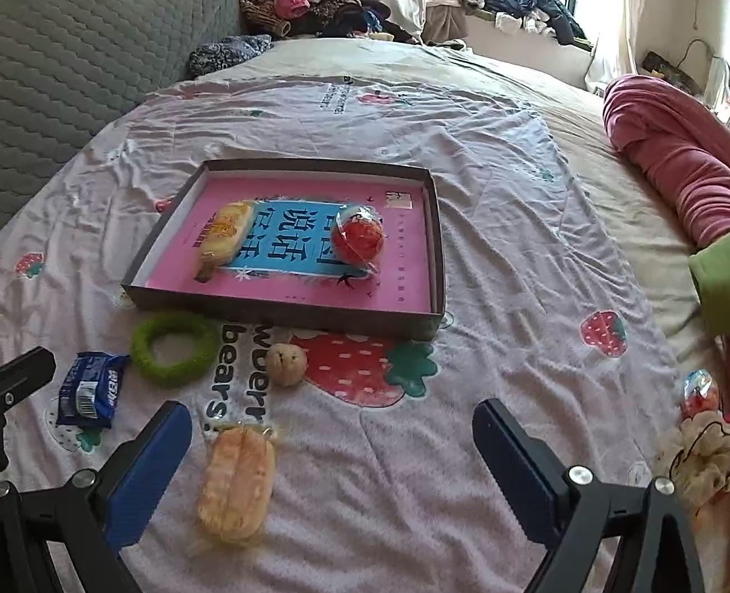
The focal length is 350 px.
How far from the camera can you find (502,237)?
384 mm

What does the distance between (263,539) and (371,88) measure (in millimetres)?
804

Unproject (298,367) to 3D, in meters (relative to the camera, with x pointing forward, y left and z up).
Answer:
(0.255, 0.050, -0.054)

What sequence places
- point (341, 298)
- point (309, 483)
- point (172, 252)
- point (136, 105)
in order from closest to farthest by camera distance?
point (309, 483), point (341, 298), point (172, 252), point (136, 105)

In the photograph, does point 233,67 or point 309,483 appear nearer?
point 309,483

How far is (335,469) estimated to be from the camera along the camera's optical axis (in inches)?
8.48

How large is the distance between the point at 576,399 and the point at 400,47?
1416mm

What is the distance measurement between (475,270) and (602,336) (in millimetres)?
157

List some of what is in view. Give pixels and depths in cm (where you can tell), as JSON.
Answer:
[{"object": "pink blanket", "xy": [676, 159]}, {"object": "windowsill", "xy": [523, 45], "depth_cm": 189.5}]

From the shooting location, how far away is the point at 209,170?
1.382 ft

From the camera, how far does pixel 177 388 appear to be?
24.7cm

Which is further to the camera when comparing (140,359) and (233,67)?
(233,67)

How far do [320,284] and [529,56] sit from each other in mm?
2780

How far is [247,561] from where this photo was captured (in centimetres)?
16.4

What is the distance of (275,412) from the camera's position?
0.242 meters

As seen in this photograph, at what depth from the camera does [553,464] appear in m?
0.073

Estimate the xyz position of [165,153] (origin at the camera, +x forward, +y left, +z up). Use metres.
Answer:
(0.483, 0.335, 0.249)

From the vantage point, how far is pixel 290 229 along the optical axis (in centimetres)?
36.8
